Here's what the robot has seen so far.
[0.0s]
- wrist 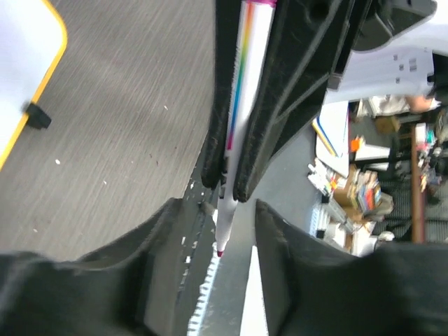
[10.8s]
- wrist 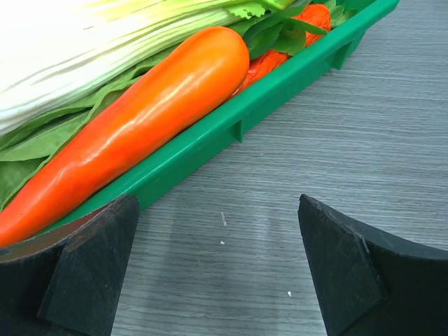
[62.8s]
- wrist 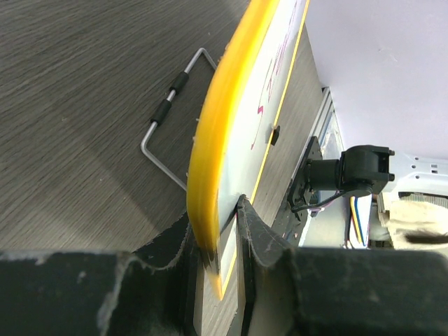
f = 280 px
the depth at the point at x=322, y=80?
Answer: 73.4 centimetres
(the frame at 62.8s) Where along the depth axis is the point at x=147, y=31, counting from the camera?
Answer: 25.1 centimetres
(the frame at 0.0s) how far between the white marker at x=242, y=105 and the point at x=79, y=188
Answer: 29.6 centimetres
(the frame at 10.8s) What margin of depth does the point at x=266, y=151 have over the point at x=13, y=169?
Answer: 6.4 centimetres
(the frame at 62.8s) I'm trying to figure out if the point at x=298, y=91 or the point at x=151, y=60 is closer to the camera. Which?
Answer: the point at x=151, y=60
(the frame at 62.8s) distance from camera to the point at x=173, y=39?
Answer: 27.7 centimetres
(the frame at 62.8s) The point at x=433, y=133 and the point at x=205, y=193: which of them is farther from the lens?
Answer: the point at x=433, y=133
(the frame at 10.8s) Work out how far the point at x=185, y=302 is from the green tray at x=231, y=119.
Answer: 12.1 centimetres
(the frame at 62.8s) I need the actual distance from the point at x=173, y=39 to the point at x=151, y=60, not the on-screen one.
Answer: 4.1 centimetres
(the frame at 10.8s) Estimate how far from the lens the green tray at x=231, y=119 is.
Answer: 16.9 centimetres
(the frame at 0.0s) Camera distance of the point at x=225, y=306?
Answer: 51.1 centimetres
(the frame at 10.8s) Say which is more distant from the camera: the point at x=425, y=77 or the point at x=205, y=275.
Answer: the point at x=425, y=77
